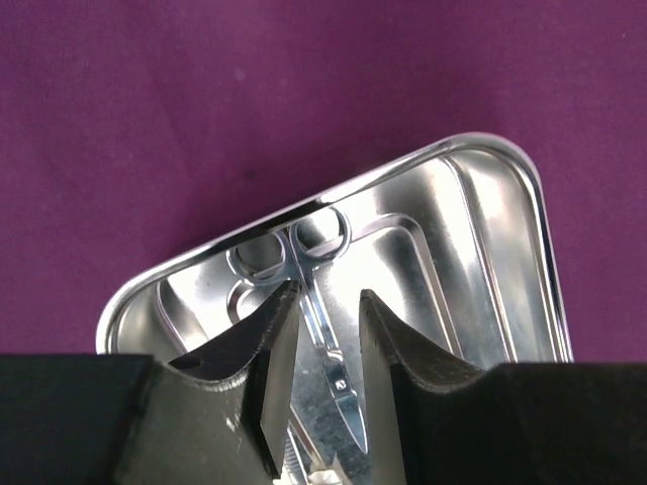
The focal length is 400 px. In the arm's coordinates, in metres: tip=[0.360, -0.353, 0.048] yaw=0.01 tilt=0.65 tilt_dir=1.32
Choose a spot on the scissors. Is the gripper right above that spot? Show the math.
Scissors: pixel (299, 265)
Where the gripper would land: (316, 271)
Error right in the image ≈ -0.007 m
Error up in the image ≈ 0.003 m
Image right, in the arm's axes = (cos(yaw), sin(yaw)) = (cos(0.01), sin(0.01)) = (1.000, 0.010)
Image up, in the arm's axes = (-sin(yaw), cos(yaw)) = (-0.010, 1.000)
Move = error right · image right + error up · image up = -0.007 · (1.000, 0.010) + 0.003 · (-0.010, 1.000) = (-0.007, 0.003) m
New position = tip + move = (0.360, -0.353) + (-0.007, 0.003) = (0.353, -0.350) m
Distance to move = √((-0.007)² + 0.003²) = 0.008 m
Lined up (within 0.02 m)? 0.008 < 0.02, so yes
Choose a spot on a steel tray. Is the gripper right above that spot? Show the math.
Steel tray: pixel (441, 229)
Where the gripper would land: (316, 271)
Error right in the image ≈ 0.058 m
Error up in the image ≈ 0.018 m
Image right, in the arm's axes = (cos(yaw), sin(yaw)) = (cos(0.01), sin(0.01)) = (1.000, 0.010)
Image up, in the arm's axes = (-sin(yaw), cos(yaw)) = (-0.010, 1.000)
Move = error right · image right + error up · image up = 0.058 · (1.000, 0.010) + 0.018 · (-0.010, 1.000) = (0.058, 0.019) m
New position = tip + move = (0.360, -0.353) + (0.058, 0.019) = (0.418, -0.334) m
Distance to move = √(0.058² + 0.019²) = 0.061 m
Lined up (within 0.02 m)? 0.061 ≥ 0.02, so no
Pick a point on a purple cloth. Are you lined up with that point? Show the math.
Purple cloth: pixel (165, 121)
Where the gripper would land: (316, 271)
Error right in the image ≈ -0.058 m
Error up in the image ≈ 0.063 m
Image right, in the arm's axes = (cos(yaw), sin(yaw)) = (cos(0.01), sin(0.01)) = (1.000, 0.010)
Image up, in the arm's axes = (-sin(yaw), cos(yaw)) = (-0.010, 1.000)
Move = error right · image right + error up · image up = -0.058 · (1.000, 0.010) + 0.063 · (-0.010, 1.000) = (-0.059, 0.062) m
New position = tip + move = (0.360, -0.353) + (-0.059, 0.062) = (0.301, -0.291) m
Distance to move = √((-0.059)² + 0.062²) = 0.086 m
Lined up (within 0.02 m)? 0.086 ≥ 0.02, so no
